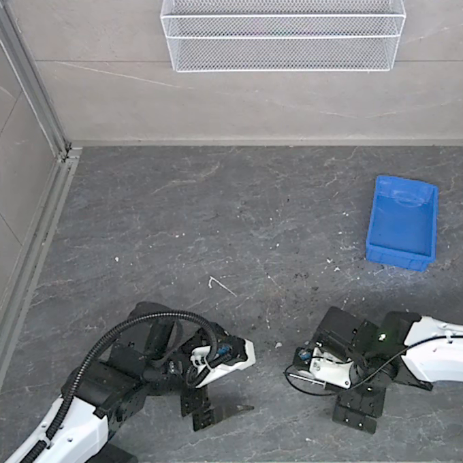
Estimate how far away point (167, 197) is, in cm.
113.3
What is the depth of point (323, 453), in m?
0.80
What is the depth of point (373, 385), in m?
0.71
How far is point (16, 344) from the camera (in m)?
0.92
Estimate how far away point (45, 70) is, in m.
1.11
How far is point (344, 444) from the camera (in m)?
0.80
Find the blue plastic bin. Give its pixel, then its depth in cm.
(402, 213), 109.9 cm
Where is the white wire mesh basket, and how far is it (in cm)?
(203, 35), 95.9 cm
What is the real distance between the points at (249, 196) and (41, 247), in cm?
46.2
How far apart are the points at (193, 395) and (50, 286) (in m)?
0.45
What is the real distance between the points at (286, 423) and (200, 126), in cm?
71.5
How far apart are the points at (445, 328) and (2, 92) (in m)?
0.95
